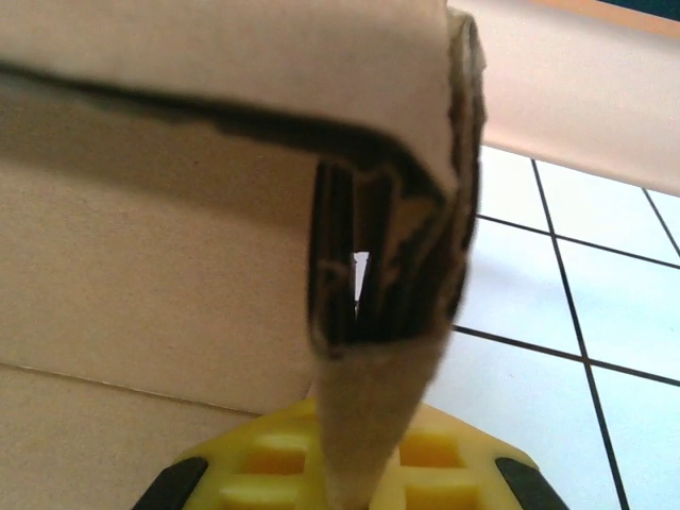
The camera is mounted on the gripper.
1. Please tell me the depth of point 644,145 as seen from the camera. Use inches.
14.6
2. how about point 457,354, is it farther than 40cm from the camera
no
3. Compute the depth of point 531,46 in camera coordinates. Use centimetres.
33.3
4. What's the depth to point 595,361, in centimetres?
22.2
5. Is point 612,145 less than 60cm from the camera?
yes
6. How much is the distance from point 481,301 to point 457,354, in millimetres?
42
